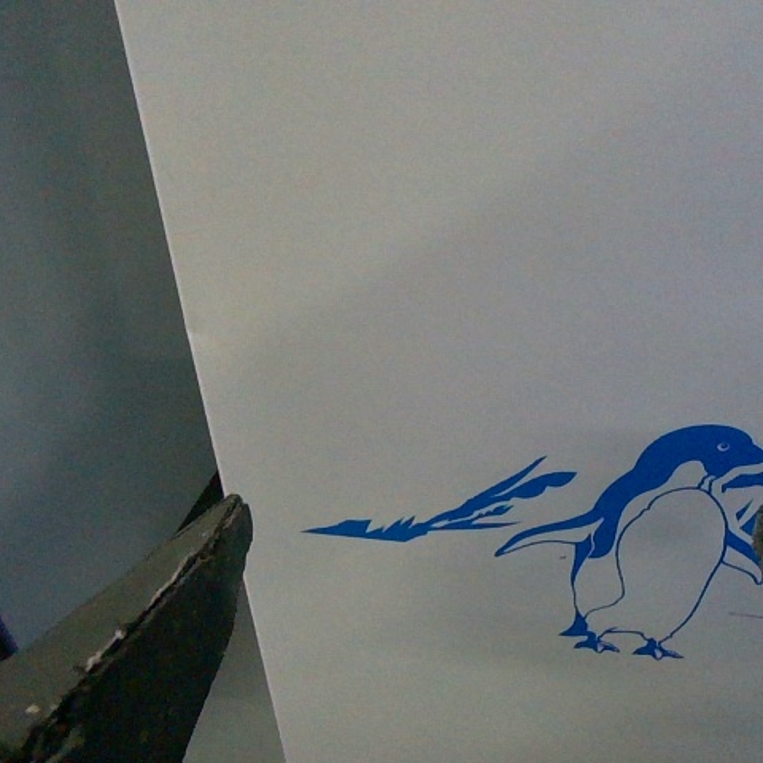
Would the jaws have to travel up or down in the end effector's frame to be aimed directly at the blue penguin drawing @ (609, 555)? down
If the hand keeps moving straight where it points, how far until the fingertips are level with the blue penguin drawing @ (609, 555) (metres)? 0.11
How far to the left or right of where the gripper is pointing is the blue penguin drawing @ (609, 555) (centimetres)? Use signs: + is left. -6
